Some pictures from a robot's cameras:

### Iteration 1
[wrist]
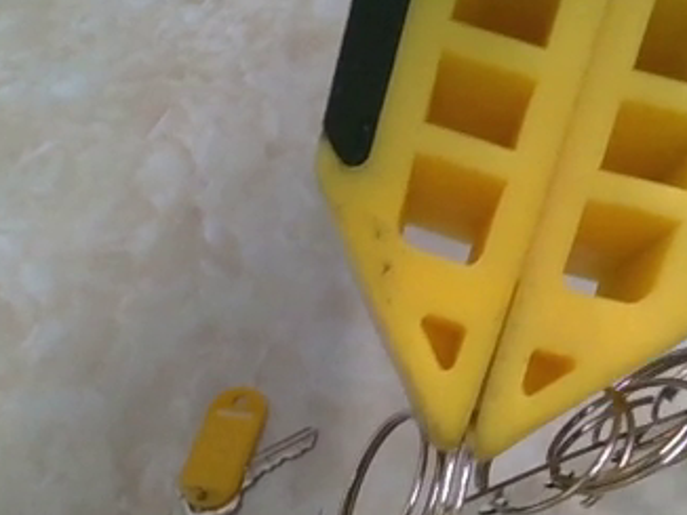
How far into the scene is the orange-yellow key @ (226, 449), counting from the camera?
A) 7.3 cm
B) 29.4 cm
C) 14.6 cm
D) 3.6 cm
B)


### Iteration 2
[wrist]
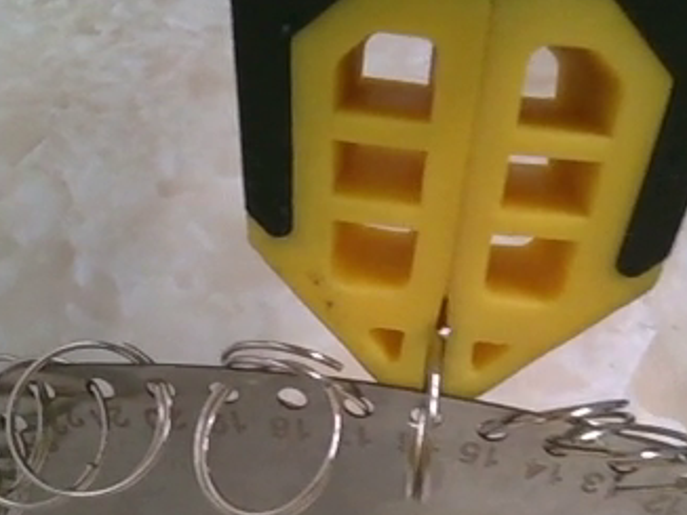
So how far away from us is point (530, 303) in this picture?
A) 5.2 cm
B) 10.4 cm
B)

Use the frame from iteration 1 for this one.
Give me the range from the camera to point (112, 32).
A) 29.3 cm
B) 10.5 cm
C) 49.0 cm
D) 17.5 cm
C)

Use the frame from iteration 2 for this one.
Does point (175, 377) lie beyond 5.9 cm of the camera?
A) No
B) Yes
B)


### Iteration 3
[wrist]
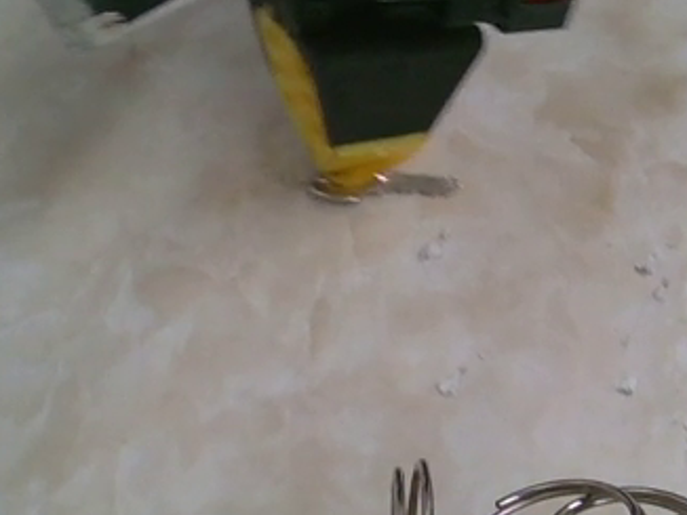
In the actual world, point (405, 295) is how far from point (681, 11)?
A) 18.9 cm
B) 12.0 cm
A)

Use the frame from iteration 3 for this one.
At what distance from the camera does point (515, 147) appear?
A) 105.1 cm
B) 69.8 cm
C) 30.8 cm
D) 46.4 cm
C)

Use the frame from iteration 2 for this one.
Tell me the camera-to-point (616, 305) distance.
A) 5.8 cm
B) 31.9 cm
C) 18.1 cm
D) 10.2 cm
D)


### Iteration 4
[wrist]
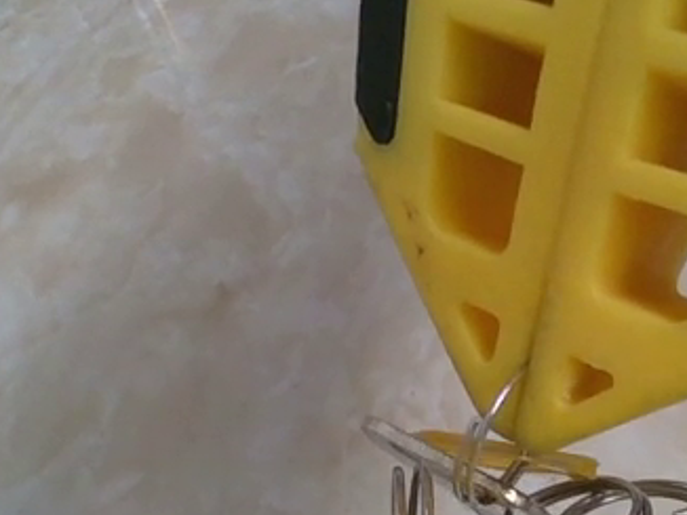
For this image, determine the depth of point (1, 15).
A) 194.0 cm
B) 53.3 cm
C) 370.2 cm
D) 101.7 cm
B)

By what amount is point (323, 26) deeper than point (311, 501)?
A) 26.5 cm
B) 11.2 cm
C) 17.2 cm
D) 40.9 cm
C)

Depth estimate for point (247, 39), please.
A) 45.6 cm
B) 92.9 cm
A)

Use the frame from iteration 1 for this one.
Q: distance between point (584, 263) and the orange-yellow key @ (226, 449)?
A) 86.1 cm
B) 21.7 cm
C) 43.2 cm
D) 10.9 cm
B)

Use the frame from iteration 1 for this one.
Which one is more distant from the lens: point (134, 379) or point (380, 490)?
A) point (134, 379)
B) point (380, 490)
A)

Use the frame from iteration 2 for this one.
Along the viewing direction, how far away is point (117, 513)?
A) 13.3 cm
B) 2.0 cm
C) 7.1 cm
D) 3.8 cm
A)

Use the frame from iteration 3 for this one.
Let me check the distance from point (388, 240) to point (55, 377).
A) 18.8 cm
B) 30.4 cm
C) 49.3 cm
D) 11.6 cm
D)

